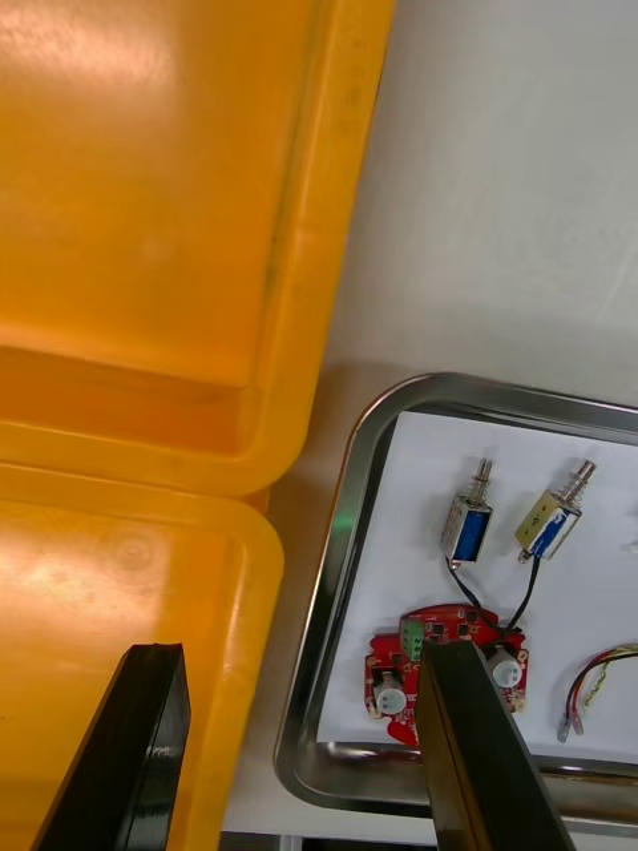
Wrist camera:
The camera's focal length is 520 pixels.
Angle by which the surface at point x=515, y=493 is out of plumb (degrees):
90
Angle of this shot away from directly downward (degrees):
21
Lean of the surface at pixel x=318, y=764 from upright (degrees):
25
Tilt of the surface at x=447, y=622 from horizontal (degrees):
15
